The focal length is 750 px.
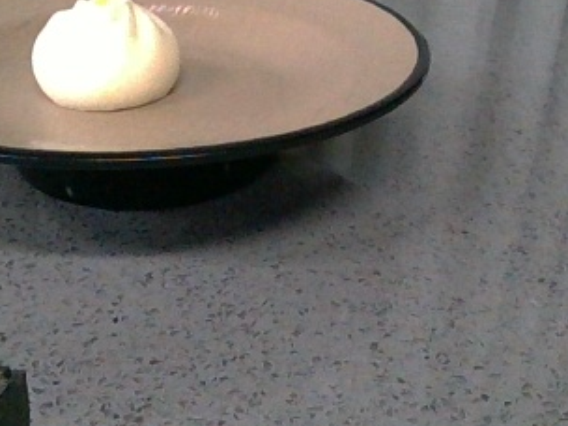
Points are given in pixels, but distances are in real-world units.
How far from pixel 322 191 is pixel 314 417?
12.0cm

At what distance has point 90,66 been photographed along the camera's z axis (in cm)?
29.8

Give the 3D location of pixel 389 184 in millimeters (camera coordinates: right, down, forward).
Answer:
(42, -11, 298)

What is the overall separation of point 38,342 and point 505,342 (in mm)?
133

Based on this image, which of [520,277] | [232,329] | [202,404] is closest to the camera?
[202,404]

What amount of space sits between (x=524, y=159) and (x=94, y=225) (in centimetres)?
18.1

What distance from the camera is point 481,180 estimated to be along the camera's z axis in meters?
0.304

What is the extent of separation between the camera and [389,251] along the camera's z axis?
0.836 ft

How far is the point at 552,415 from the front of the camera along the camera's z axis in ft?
0.621

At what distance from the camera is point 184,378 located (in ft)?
0.645

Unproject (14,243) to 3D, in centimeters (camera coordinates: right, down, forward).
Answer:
(-9.3, 1.1, 25.1)

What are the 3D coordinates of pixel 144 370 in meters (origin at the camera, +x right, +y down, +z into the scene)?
(-0.038, 0.043, 0.198)

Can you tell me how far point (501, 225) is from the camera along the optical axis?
0.894 ft

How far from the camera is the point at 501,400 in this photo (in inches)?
7.61

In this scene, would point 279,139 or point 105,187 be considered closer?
point 279,139

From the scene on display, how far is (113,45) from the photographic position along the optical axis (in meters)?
0.297

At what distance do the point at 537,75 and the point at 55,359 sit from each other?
1.034 feet

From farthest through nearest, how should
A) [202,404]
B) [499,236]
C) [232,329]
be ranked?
[499,236], [232,329], [202,404]

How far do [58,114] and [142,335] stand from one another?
13.3cm

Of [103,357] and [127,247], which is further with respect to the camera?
[127,247]

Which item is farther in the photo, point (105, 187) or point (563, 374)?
point (105, 187)

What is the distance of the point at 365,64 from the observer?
1.022ft

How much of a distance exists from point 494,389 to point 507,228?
8.7cm
